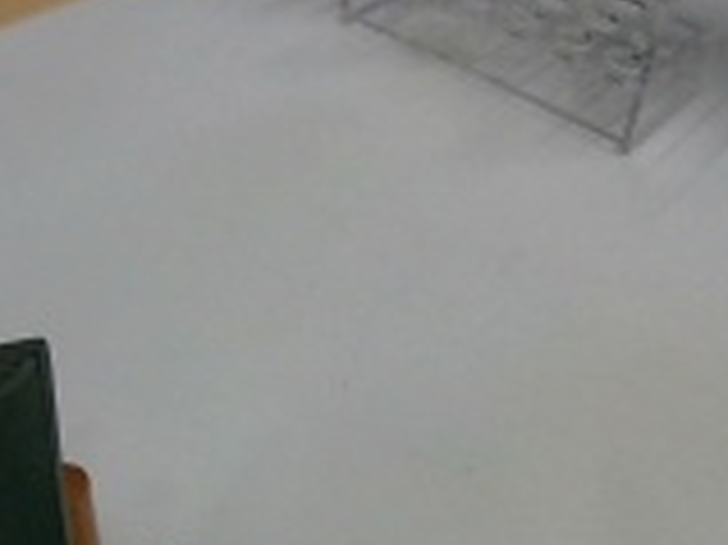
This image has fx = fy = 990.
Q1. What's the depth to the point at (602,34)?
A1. It's 0.417 m away.

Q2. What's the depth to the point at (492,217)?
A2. It's 0.374 m away.

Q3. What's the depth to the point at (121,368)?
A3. It's 0.302 m away.

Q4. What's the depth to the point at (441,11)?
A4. It's 0.483 m away.

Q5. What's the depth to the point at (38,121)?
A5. It's 0.396 m away.

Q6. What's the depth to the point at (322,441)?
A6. It's 0.286 m away.

